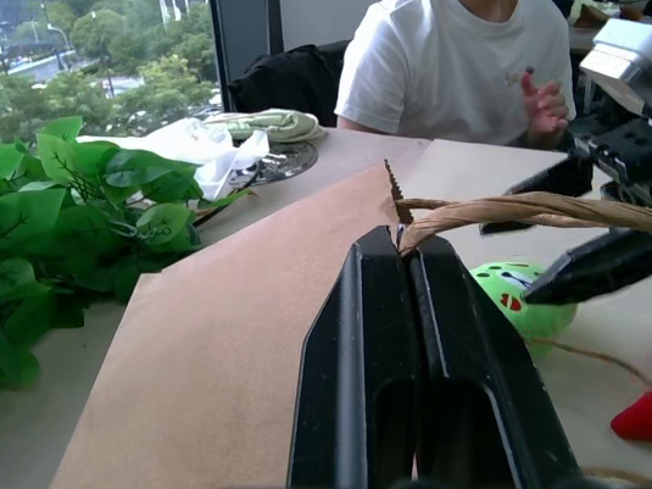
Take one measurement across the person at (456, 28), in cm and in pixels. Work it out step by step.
Physical size ≈ 38.2 cm
Opposite edges: (363, 20), (568, 38)
Size in pixels = √((568 - 363)² + (38 - 20)²) = 206 px
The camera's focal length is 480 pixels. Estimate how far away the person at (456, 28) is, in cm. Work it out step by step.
Distance = focal length · physical size / size in pixels = 480 · 38.2 / 206 = 89.0 cm
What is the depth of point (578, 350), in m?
0.301
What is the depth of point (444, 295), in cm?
7.0
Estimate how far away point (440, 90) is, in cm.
84.2
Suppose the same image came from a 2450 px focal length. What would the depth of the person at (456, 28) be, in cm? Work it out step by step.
Distance = focal length · physical size / size in pixels = 2450 · 38.2 / 206 = 454.3 cm
